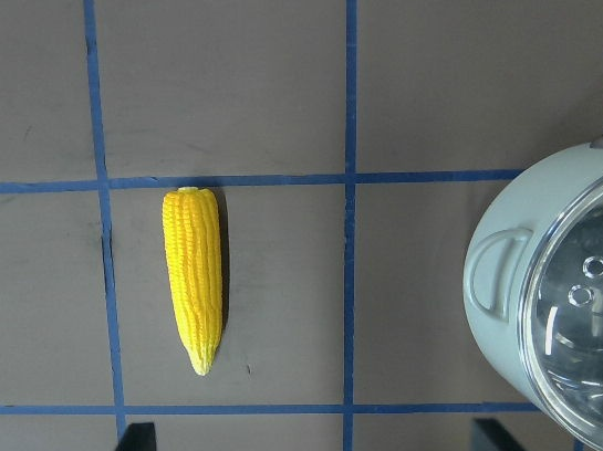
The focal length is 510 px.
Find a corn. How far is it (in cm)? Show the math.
Pixel: (190, 213)
Opposite edges: (187, 187), (203, 375)
Size in the image = sqrt((203 - 187)^2 + (375 - 187)^2) = 189 px
Real size ≈ 18.4 cm
Distance from the camera = focal length * real size / size in the image = 510 * 18.4 / 189 = 49.7 cm
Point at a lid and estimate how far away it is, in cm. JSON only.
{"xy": [569, 313], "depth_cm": 45.5}
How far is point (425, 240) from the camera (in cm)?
49.6
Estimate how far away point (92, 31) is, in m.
0.473
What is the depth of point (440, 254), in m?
0.498
